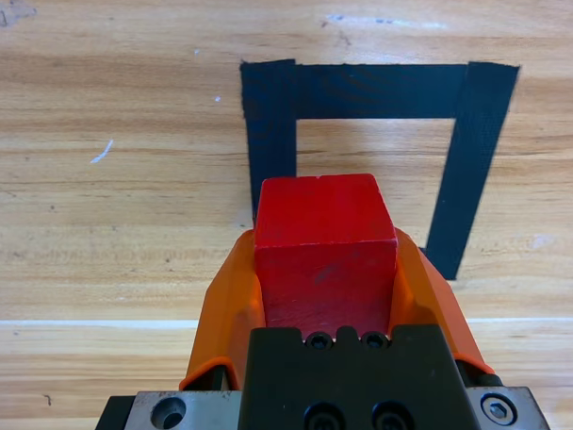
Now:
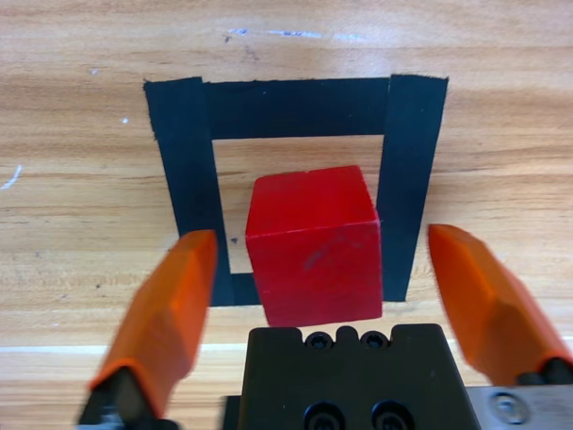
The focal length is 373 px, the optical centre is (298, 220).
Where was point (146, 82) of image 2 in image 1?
[243, 63]
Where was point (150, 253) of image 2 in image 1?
[222, 228]
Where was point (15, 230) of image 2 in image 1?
[96, 204]
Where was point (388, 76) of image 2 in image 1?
[466, 63]
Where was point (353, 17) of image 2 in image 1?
[441, 7]
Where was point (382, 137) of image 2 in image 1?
[453, 120]
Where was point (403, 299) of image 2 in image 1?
[454, 277]
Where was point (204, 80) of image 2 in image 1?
[296, 62]
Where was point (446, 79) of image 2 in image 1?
[517, 67]
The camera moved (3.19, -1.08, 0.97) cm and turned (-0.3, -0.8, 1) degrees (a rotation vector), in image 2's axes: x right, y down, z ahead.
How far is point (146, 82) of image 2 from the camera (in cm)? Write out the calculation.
In image 1: (243, 63)
Lens distortion: small
Corrected for the turn = (243, 63) rotated by (0.3, 0.8, -1) degrees = (245, 62)
Disparity in x = 245 - 146 = 99 px
Pixels from centre = 245 - 298 = -53 px
Depth = (focal length * move right - pixels from centre * move ahead) / disparity = (373 * 3.19 - (-53) * 0.97) / 99 = (1189.87 - (-51.41)) / 99 = 1241.28 / 99 = 12.5 cm
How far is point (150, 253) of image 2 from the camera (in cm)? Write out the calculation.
In image 1: (222, 228)
Lens distortion: small
Corrected for the turn = (222, 228) rotated by (0.3, 0.8, -1) degrees = (228, 227)
Disparity in x = 228 - 150 = 78 px
Pixels from centre = 228 - 298 = -70 px
Depth = (focal length * move right - pixels from centre * move ahead) / disparity = (373 * 3.19 - (-70) * 0.97) / 78 = (1189.87 - (-67.9)) / 78 = 1257.77 / 78 = 16.1 cm
